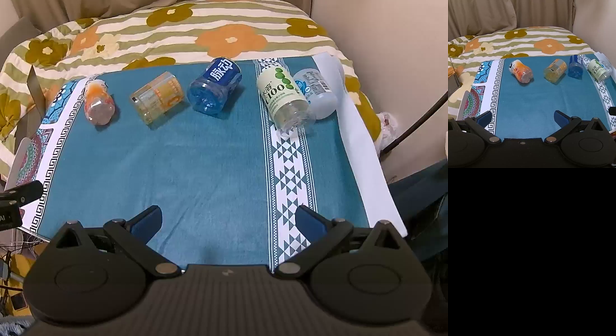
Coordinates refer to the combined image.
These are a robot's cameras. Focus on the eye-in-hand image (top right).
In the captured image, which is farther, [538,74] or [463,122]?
[538,74]

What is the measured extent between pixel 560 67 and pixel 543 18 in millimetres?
1290

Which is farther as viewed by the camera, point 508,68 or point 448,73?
point 448,73

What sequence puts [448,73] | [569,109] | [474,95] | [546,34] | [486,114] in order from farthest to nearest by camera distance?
1. [546,34]
2. [448,73]
3. [474,95]
4. [569,109]
5. [486,114]

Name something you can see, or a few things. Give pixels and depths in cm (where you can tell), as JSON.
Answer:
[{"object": "orange cup", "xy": [521, 72], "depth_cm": 32.0}, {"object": "yellow cup", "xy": [555, 70], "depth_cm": 31.9}, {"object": "open laptop", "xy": [450, 84], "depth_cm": 59.6}, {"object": "blue cup", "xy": [575, 66], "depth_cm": 33.5}, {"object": "clear white-label cup", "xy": [606, 64]}, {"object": "green-label cup", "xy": [598, 70], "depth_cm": 33.2}]

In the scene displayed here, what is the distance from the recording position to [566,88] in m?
0.34

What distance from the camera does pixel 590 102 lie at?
0.989 feet

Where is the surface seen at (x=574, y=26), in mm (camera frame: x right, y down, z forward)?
(674, -893, 1193)

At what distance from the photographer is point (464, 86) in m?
0.59

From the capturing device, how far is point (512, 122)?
26.8 centimetres

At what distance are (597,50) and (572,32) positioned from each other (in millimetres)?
615

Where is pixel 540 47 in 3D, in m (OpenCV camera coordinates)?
(0.079, -0.333, 0.841)

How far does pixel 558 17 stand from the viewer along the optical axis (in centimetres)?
120.3

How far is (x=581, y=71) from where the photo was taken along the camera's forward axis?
33.8 centimetres

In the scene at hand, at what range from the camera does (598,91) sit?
1.087 feet

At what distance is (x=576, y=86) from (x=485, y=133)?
0.36 meters

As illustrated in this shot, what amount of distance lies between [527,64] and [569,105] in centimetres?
25.2

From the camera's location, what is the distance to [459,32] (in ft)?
3.40
